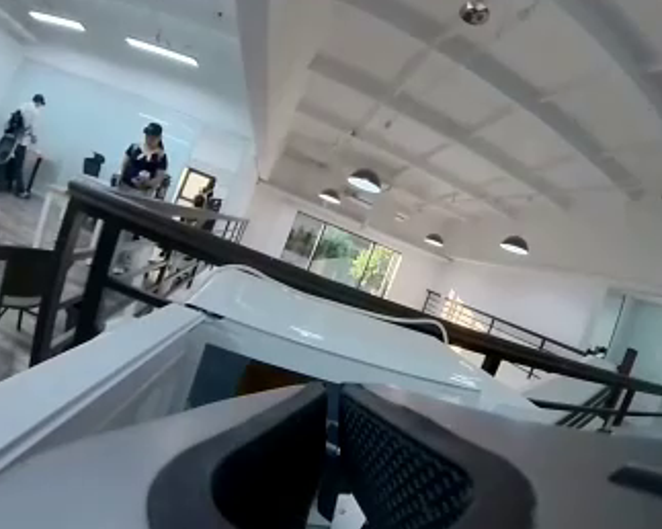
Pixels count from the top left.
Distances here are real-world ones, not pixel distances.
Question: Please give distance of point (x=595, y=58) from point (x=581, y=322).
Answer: 449.4 centimetres.

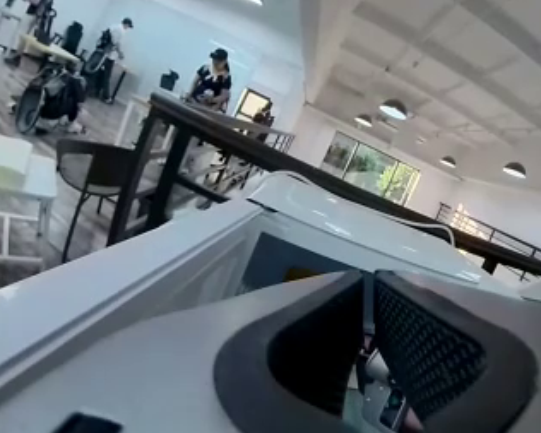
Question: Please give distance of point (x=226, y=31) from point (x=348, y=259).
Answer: 580.2 centimetres.

